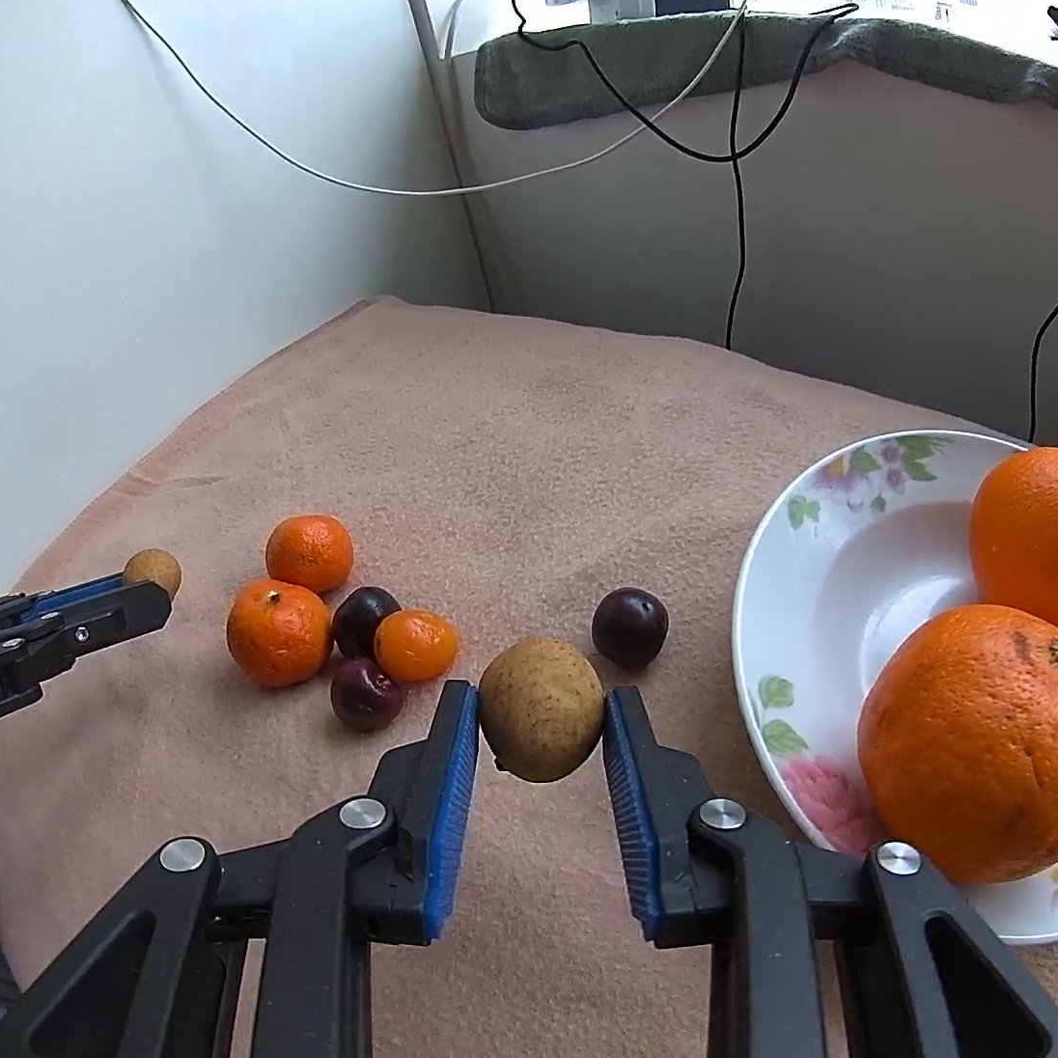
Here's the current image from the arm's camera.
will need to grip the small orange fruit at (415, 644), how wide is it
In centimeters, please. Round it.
Approximately 3 centimeters.
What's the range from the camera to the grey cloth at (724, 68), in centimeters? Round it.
Approximately 28 centimeters.
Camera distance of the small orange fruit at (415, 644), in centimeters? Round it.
Approximately 19 centimeters.
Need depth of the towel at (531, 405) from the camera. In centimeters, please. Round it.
Approximately 30 centimeters.
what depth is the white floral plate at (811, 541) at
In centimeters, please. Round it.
Approximately 18 centimeters.
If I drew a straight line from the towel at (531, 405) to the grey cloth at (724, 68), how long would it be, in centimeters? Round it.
Approximately 27 centimeters.
